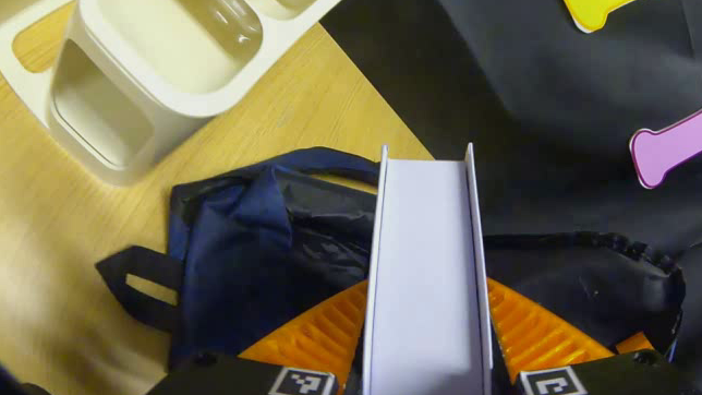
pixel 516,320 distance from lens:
10.3 centimetres
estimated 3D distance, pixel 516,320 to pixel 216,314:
20.4 centimetres
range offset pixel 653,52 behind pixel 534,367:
25.9 centimetres
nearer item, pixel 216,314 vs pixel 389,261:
pixel 389,261
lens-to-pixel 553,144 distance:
50.5 centimetres
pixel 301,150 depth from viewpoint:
37.0 centimetres
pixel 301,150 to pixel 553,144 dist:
42.0 centimetres
